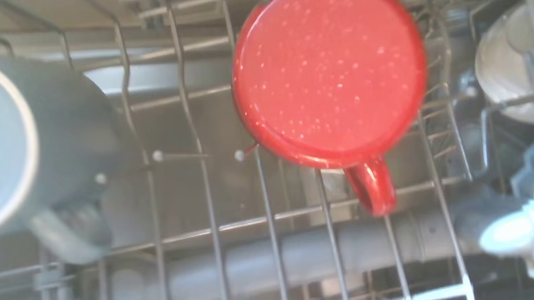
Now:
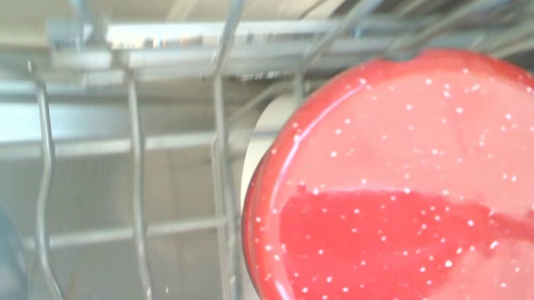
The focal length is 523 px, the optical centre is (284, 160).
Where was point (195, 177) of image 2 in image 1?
hidden
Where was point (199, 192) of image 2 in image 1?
hidden
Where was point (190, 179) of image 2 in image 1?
hidden
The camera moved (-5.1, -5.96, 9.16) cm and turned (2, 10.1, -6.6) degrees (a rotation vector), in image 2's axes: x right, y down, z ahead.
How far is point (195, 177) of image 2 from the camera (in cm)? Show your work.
Same point in image 1: hidden, so can't triangulate
Depth ~ 50.1 cm
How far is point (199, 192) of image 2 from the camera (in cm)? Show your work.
Same point in image 1: hidden, so can't triangulate
Depth ~ 50.2 cm
